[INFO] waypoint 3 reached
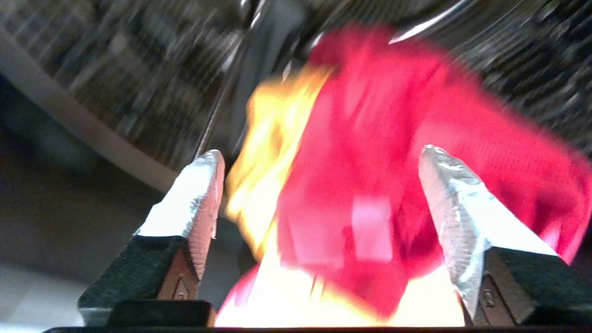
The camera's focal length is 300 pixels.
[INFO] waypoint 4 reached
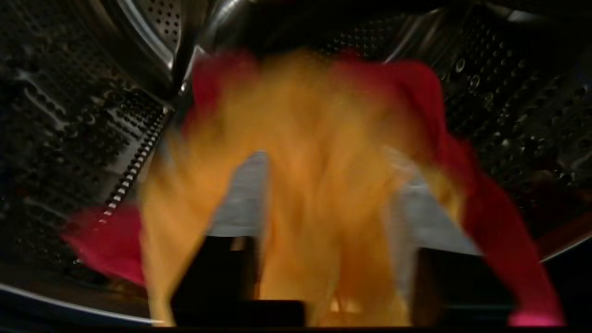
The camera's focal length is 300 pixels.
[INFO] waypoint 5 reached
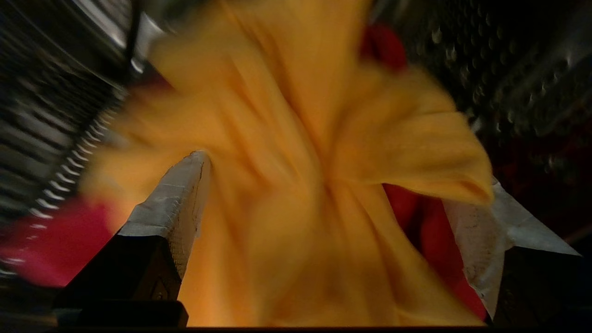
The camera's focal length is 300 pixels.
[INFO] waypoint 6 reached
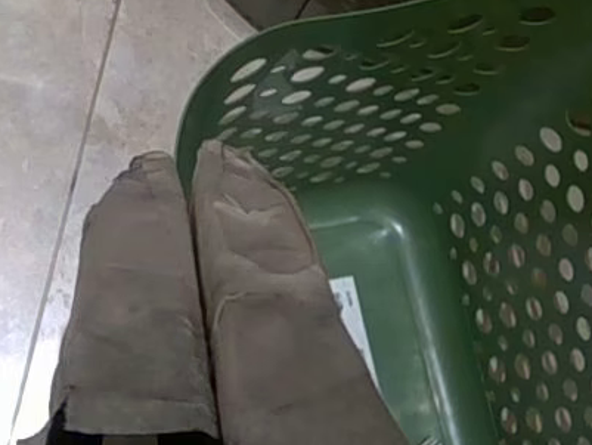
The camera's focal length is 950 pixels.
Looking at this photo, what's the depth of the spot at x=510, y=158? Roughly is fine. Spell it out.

sixty-five centimetres

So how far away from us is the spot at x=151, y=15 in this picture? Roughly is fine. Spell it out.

seventy-six centimetres

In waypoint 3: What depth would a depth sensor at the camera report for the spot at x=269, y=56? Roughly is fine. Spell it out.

forty-seven centimetres

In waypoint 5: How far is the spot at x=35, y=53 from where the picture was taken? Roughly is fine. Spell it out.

thirty-seven centimetres

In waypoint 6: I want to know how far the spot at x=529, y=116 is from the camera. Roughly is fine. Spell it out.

sixty-one centimetres

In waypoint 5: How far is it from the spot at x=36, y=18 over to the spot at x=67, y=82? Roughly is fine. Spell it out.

eight centimetres

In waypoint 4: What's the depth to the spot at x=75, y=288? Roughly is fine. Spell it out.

twenty centimetres

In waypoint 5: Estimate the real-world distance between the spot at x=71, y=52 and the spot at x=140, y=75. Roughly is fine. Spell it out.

nine centimetres

